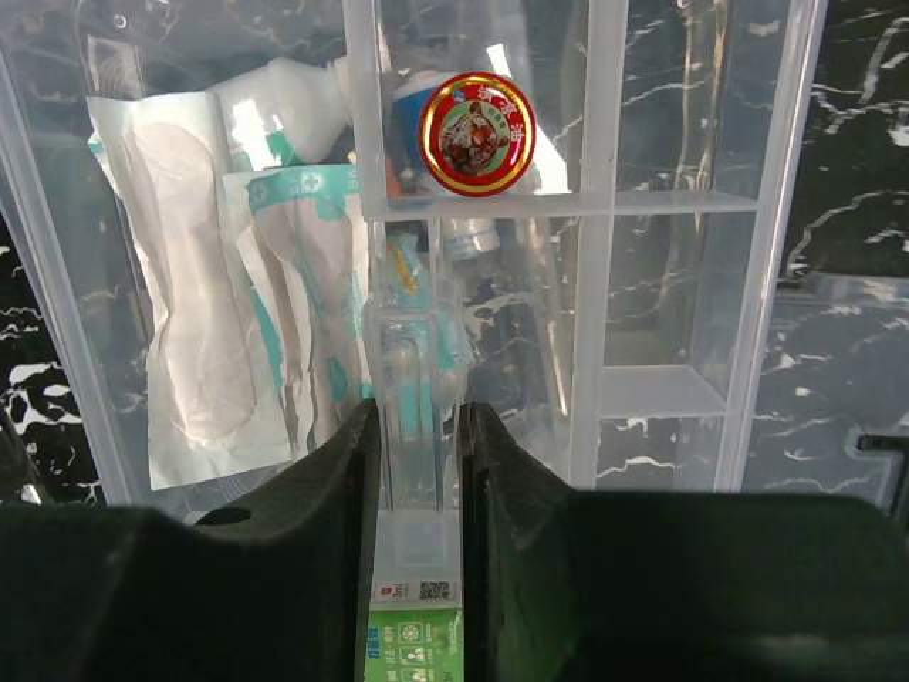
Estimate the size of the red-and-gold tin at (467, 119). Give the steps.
Actual size ≈ 2.5 cm
Endpoints: (450, 79), (499, 192)
Apparent size = sqrt((499 - 450)^2 + (192 - 79)^2) = 123 px
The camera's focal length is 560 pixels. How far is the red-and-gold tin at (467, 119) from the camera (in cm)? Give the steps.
Distance = focal length * actual size / apparent size = 560 * 2.5 / 123 = 11.4 cm
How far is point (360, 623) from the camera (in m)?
0.101
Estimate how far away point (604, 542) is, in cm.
3.8
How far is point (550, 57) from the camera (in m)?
0.221
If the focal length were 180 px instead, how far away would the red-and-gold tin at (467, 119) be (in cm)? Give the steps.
Distance = focal length * actual size / apparent size = 180 * 2.5 / 123 = 3.7 cm
